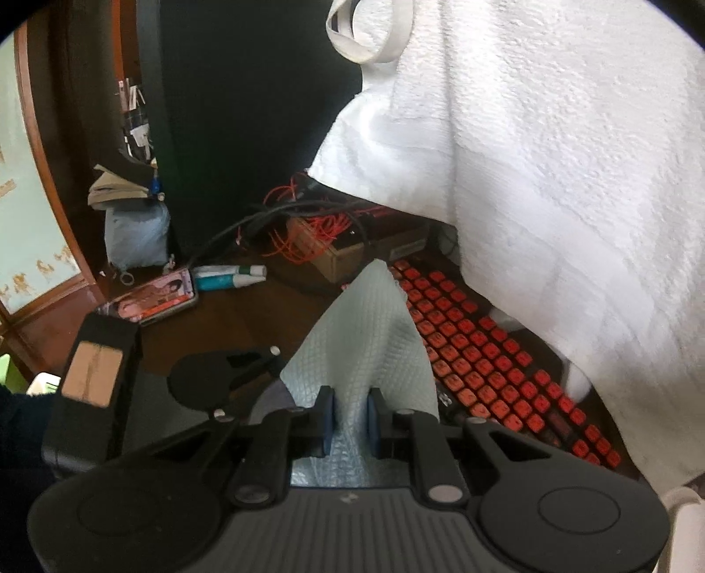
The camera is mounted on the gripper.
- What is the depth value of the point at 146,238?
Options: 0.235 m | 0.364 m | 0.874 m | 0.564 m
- 0.364 m
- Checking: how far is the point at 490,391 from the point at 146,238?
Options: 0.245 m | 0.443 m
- 0.443 m
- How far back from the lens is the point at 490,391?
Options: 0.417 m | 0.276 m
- 0.276 m
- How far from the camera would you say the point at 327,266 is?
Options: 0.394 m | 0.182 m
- 0.394 m
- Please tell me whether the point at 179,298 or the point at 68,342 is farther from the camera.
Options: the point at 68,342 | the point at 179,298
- the point at 68,342
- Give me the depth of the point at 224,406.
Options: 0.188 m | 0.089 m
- 0.188 m
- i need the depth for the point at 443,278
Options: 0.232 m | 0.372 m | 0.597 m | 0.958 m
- 0.372 m
